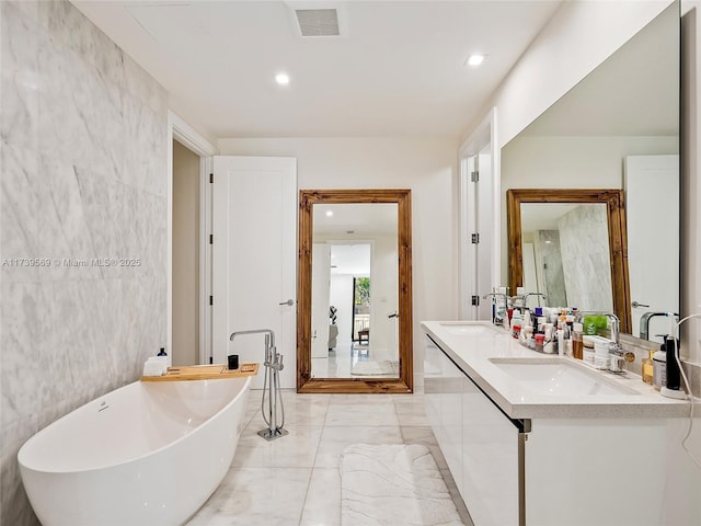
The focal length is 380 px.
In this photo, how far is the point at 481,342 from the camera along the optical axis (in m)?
2.08

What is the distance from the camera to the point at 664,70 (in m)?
1.23

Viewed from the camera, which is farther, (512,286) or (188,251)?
(188,251)

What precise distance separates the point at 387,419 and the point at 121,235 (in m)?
2.29

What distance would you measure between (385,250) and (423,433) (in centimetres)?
171

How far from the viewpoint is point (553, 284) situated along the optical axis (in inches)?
78.7

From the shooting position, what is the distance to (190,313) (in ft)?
12.0

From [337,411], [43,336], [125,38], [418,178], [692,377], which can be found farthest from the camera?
[418,178]

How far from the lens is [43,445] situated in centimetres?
153

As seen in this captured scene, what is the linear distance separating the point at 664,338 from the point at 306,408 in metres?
2.68

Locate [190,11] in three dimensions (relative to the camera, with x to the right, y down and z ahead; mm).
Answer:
(-811, -1270, 1914)

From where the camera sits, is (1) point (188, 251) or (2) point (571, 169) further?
(1) point (188, 251)

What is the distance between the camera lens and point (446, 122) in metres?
3.36

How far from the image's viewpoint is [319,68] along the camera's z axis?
2.46 meters

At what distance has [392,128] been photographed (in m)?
3.52

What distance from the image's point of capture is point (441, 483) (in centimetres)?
209

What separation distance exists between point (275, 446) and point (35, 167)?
208cm

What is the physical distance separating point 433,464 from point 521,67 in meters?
2.46

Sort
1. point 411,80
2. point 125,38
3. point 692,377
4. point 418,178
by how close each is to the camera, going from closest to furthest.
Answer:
point 692,377 → point 125,38 → point 411,80 → point 418,178

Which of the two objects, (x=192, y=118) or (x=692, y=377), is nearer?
(x=692, y=377)

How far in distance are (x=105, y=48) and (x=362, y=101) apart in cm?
167

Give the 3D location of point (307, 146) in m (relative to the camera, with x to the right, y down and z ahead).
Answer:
(-0.43, -1.17, 3.80)

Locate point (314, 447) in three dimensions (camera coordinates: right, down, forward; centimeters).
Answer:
(-24, 124, 254)
